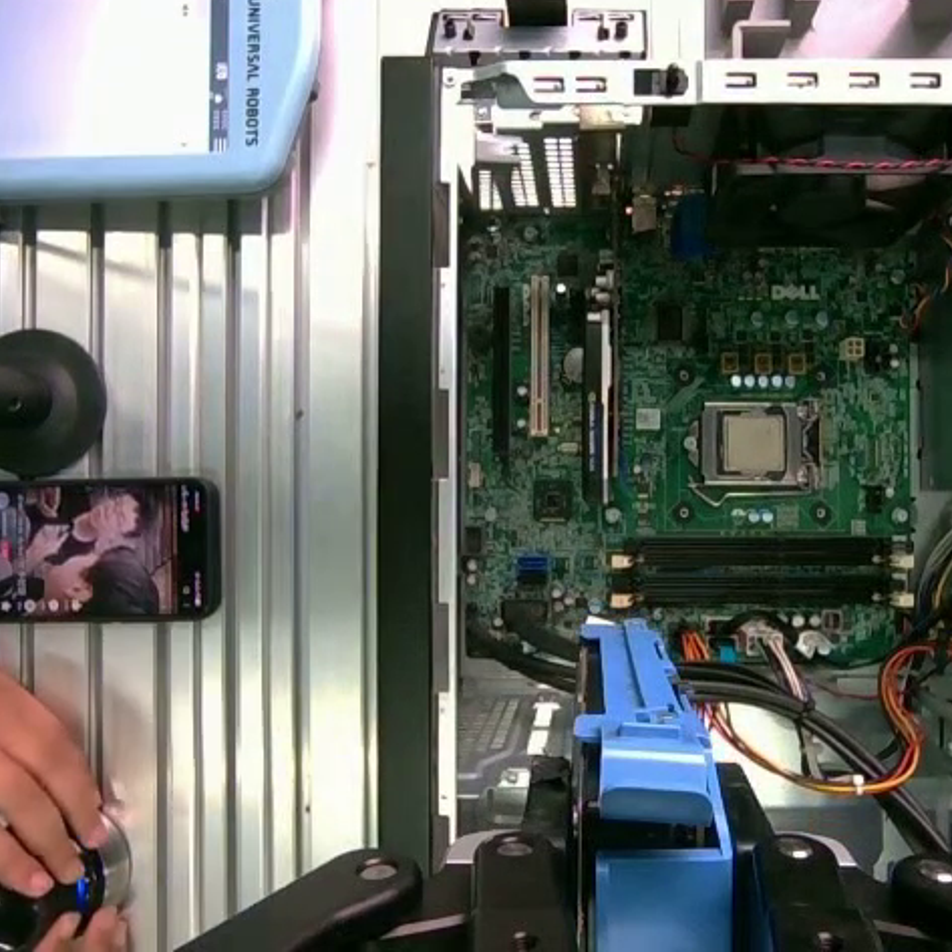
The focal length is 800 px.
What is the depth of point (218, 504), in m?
0.447
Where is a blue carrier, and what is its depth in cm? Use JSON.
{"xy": [643, 731], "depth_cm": 13.2}
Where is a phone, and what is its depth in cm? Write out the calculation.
Position in the image: (79, 550)
Opposite edges: (83, 482), (83, 616)
Size in pixels = 616 - 482 = 134 px
True size ≈ 7.5 cm
Distance from the camera = focal length · true size / size in pixels = 800 · 7.5 / 134 = 44.8 cm
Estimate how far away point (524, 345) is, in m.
0.432
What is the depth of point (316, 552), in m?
0.452
